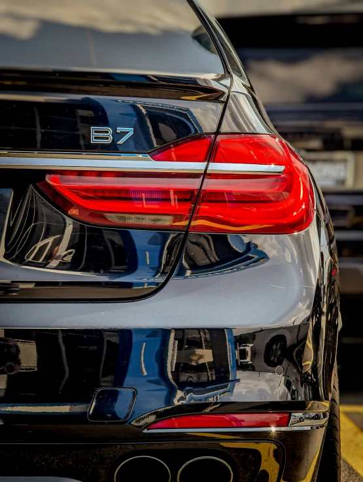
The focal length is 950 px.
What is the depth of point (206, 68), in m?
2.121
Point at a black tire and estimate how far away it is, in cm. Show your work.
Pixel: (331, 441)
Opposite edges: (328, 479), (336, 367)
Size in the image = sqrt((336 - 328)^2 + (479 - 367)^2) = 112 px
True size ≈ 27.5 cm
Depth = focal length * true size / size in the image = 950 * 27.5 / 112 = 233.3 cm
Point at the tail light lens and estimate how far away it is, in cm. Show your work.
Pixel: (175, 187)
Opposite edges: (46, 193), (311, 183)
Size in the image = sqrt((311 - 46)^2 + (193 - 183)^2) = 265 px
True size ≈ 54.6 cm
Depth = focal length * true size / size in the image = 950 * 54.6 / 265 = 195.7 cm
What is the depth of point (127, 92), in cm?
196.0
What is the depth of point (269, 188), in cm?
199.7
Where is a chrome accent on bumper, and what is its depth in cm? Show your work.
Pixel: (308, 419)
Opposite edges: (290, 421), (327, 416)
Size in the image = sqrt((327 - 290)^2 + (421 - 416)^2) = 37 px
True size ≈ 7.8 cm
Depth = focal length * true size / size in the image = 950 * 7.8 / 37 = 200.3 cm
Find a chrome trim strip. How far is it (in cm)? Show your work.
Pixel: (234, 430)
Opposite edges: (142, 431), (324, 426)
Size in the image = sqrt((324 - 142)^2 + (431 - 426)^2) = 182 px
True size ≈ 36.9 cm
Depth = focal length * true size / size in the image = 950 * 36.9 / 182 = 192.6 cm
